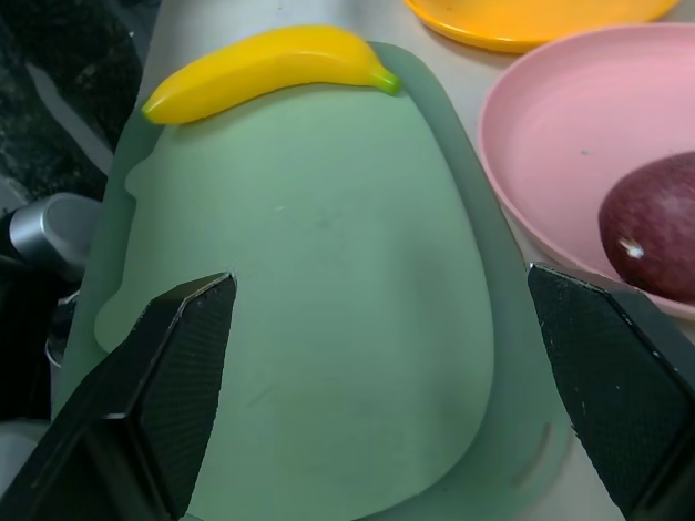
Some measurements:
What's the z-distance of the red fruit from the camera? approx. 0.164 metres
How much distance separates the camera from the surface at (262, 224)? approx. 0.231 metres
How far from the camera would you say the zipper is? I can't see the zipper here.
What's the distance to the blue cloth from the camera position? No blue cloth in view, so I can't say.
